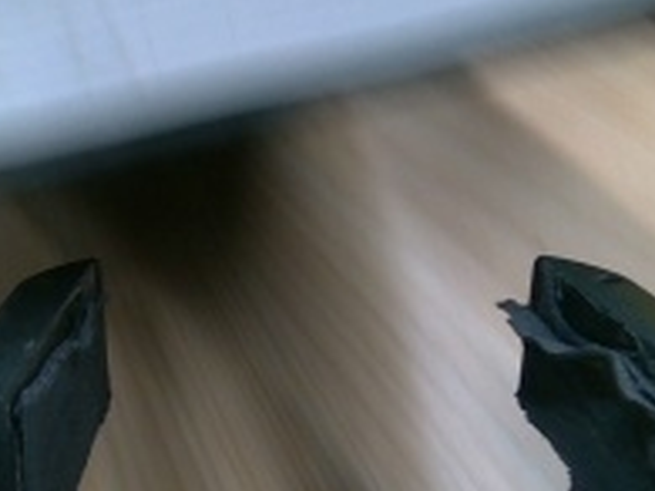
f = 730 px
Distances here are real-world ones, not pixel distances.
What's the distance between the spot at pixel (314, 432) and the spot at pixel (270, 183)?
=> Approximately 0.067 meters
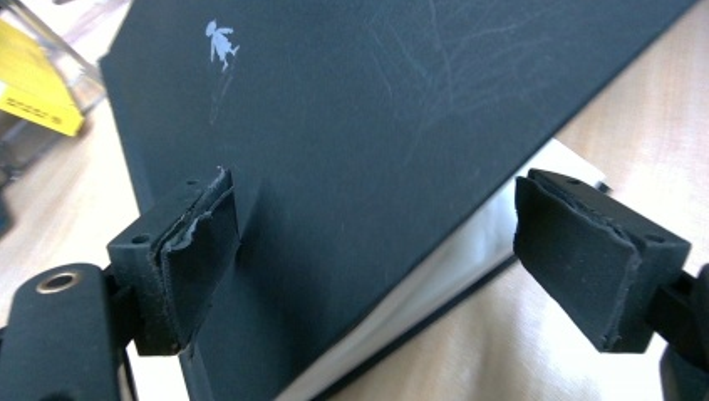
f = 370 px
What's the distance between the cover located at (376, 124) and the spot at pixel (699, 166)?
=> Approximately 0.134 meters
